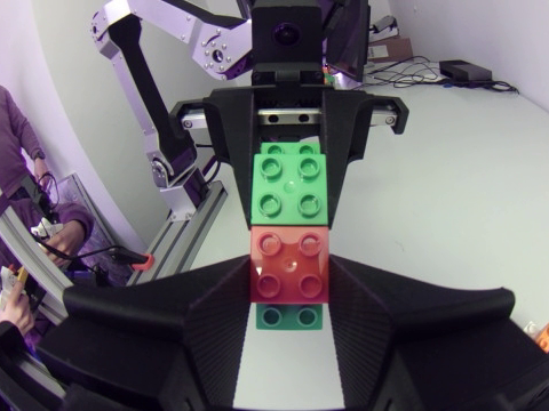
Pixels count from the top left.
the red brick at x=293, y=265 camera distance	105 millimetres.
the dark green brick at x=288, y=317 / the light green brick at x=293, y=182 distance	62 millimetres.
depth of the dark green brick at x=288, y=317	109 millimetres.
